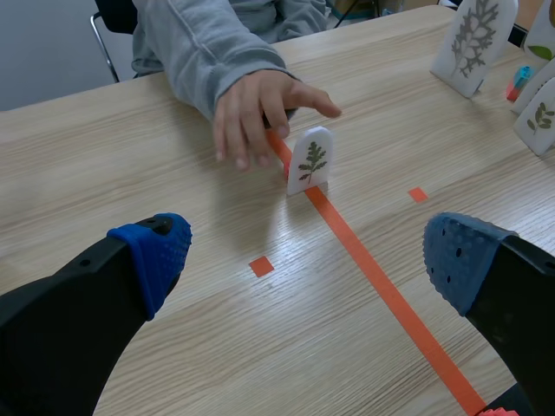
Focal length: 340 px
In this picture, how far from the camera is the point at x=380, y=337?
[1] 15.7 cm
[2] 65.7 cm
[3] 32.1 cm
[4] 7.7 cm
[3] 32.1 cm
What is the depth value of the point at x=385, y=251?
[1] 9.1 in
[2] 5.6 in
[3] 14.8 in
[3] 14.8 in
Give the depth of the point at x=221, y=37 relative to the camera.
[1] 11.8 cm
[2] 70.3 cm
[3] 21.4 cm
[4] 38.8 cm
[4] 38.8 cm
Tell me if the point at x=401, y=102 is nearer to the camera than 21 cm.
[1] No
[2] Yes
[1] No
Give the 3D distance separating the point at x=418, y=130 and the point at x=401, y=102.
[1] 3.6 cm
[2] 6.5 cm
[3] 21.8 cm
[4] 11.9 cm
[2] 6.5 cm
